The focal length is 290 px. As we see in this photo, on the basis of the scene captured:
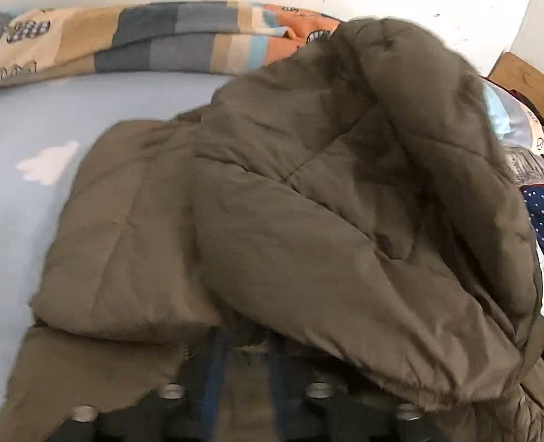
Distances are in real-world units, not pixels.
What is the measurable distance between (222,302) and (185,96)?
38.7cm

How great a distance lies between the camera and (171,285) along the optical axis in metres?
0.121

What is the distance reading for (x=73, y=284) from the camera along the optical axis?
11.9 cm

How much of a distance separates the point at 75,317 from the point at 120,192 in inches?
3.06

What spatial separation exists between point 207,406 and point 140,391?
7.0 cm

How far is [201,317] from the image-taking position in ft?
0.376

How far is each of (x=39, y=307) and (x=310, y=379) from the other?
14.3 centimetres

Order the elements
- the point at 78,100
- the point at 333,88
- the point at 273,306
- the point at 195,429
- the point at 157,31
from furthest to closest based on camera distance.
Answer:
1. the point at 157,31
2. the point at 78,100
3. the point at 333,88
4. the point at 273,306
5. the point at 195,429

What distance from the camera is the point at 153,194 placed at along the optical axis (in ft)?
0.512

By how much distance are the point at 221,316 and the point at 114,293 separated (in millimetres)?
52

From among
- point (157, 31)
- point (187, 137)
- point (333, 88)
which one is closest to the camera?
point (333, 88)

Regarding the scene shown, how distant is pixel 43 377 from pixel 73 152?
26.1cm

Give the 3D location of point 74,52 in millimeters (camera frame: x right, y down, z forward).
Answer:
(-349, -333, 381)

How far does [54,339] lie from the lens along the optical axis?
0.111 metres

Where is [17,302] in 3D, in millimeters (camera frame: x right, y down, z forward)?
(-187, 53, 147)

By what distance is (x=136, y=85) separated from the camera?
1.354ft

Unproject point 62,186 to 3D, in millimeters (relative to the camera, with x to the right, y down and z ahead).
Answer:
(-204, -42, 233)

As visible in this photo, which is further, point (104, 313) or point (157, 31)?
point (157, 31)

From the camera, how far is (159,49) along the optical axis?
1.408 ft

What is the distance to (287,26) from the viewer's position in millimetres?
480

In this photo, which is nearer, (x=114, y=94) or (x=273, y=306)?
(x=273, y=306)

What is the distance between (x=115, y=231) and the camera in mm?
137

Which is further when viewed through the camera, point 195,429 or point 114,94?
point 114,94
